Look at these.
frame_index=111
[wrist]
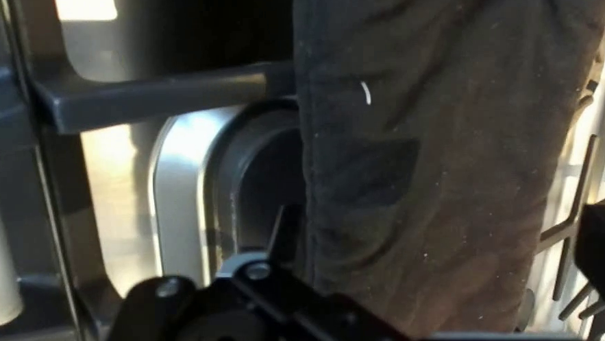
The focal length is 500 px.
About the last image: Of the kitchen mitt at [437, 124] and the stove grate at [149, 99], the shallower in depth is the stove grate.
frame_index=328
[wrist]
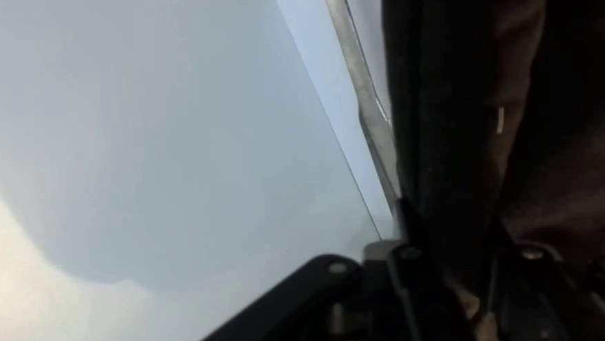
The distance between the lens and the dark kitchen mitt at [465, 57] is 12.3 centimeters.
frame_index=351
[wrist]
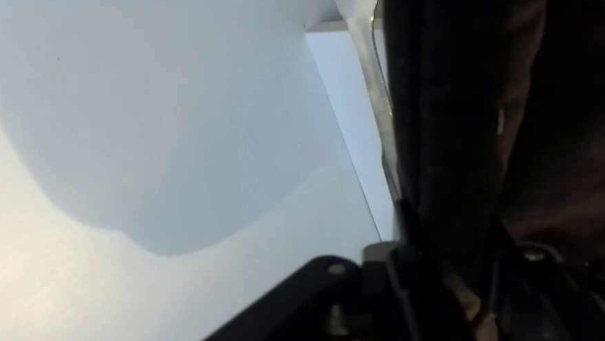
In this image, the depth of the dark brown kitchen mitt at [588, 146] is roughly 14.6 centimeters.
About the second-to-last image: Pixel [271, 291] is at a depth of 11.0 centimeters.
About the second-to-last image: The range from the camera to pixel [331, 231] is 41.5 centimeters.
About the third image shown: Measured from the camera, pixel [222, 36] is 31.7 centimeters away.
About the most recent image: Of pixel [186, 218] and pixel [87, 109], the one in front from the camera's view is pixel [87, 109].
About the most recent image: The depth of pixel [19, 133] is 25.5 centimeters.
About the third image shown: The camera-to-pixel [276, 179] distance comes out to 36.2 centimeters.
